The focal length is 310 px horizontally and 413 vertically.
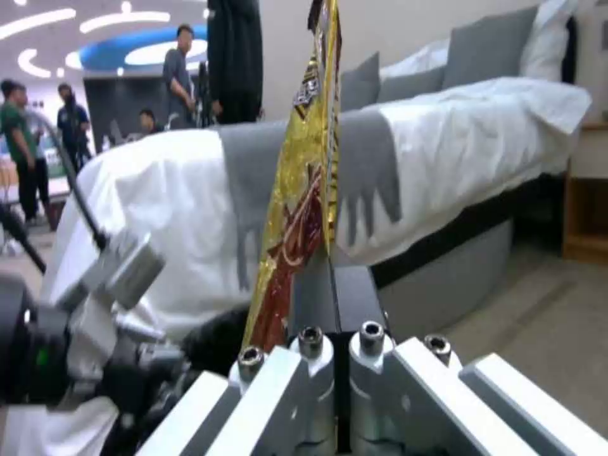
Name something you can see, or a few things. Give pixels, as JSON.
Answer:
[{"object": "wrapper", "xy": [304, 190]}]

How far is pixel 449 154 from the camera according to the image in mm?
891

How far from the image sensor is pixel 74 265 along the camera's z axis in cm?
43.1

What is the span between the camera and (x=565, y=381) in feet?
2.547

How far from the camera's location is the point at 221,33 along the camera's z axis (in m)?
2.442

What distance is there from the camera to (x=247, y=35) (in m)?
2.516

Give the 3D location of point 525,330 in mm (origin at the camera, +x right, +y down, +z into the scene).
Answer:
(698, 250, 971)

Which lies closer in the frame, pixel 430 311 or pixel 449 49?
pixel 430 311

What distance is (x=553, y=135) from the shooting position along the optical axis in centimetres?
116.4

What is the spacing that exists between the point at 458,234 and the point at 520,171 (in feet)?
1.080

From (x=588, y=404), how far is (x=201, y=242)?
2.941ft

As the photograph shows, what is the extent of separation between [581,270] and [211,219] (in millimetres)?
1481

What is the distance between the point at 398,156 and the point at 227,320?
503mm

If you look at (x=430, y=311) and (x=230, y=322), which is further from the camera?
(x=430, y=311)

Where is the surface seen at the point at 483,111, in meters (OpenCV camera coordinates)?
(0.598, -0.281, 1.031)

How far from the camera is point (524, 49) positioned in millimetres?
1451

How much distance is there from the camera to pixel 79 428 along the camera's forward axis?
0.396 meters

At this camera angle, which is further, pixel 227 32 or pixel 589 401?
pixel 227 32
